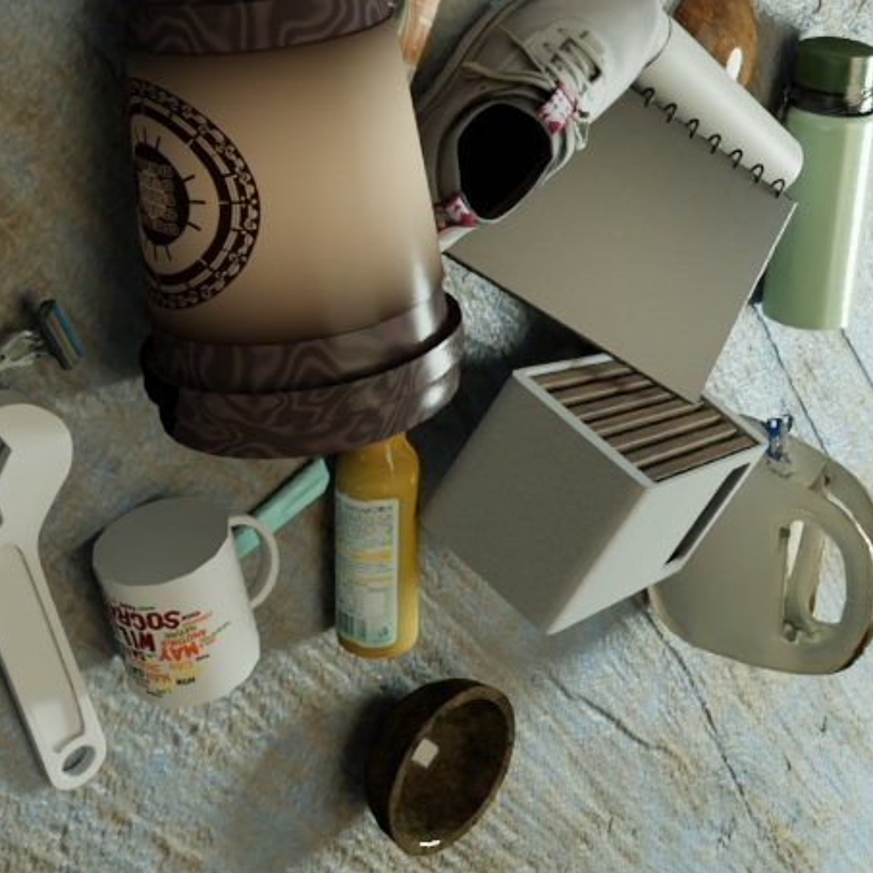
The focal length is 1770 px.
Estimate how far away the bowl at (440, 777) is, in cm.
121.7
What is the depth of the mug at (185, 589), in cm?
99.9
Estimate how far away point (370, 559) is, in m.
1.091
